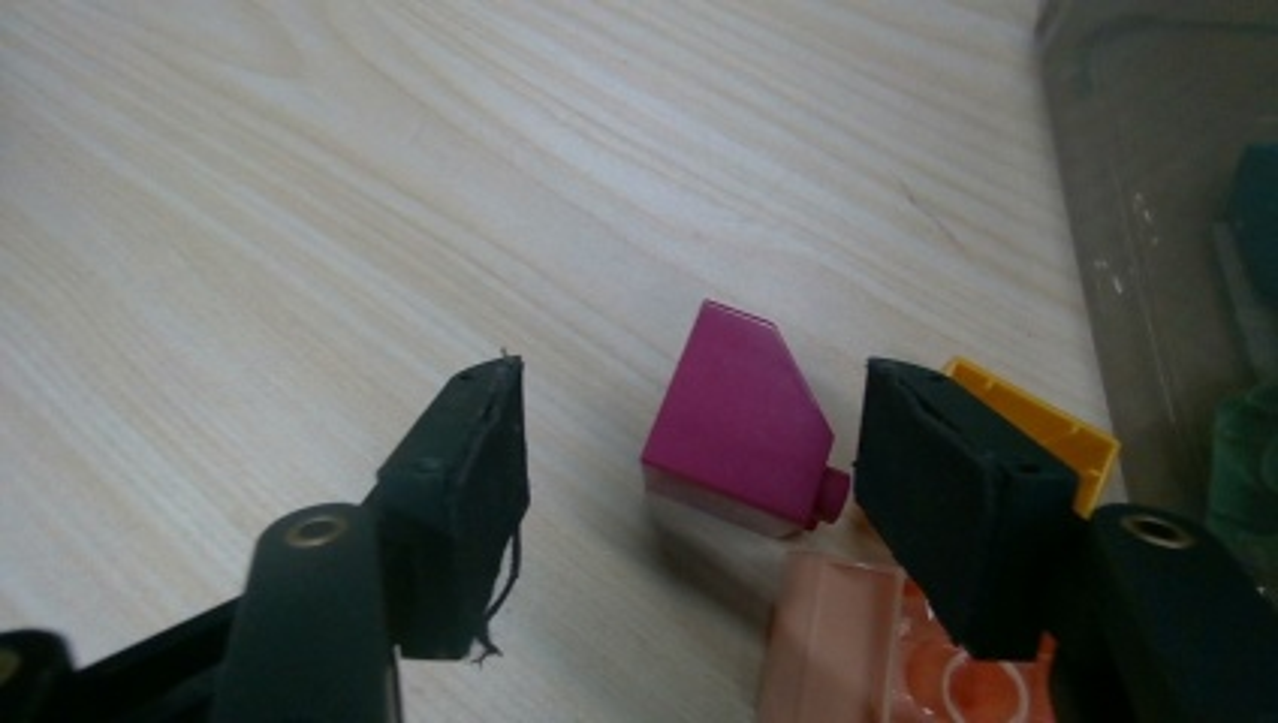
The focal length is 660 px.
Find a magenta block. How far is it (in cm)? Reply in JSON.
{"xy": [739, 444], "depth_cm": 10.8}
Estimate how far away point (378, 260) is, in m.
0.159
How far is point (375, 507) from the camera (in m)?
0.066
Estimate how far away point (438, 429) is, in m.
0.077
